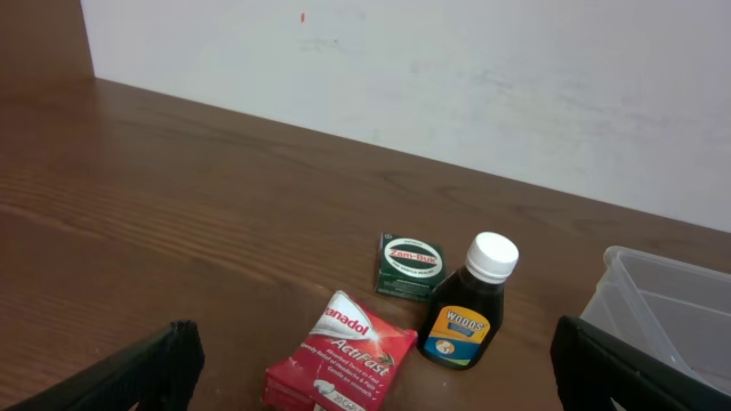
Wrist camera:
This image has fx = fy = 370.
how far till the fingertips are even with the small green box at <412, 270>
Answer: 20.5 cm
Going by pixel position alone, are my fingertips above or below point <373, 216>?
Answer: below
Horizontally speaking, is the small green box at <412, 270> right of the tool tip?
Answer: yes
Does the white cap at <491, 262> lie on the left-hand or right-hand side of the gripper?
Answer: right
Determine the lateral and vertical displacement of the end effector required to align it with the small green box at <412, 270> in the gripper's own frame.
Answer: 4.1 cm right, 12.7 cm down
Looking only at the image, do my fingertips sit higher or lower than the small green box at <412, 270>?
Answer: lower
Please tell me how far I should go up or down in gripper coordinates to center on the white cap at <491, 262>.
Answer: 6.0 cm down
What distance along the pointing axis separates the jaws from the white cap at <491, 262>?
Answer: 12.1 cm
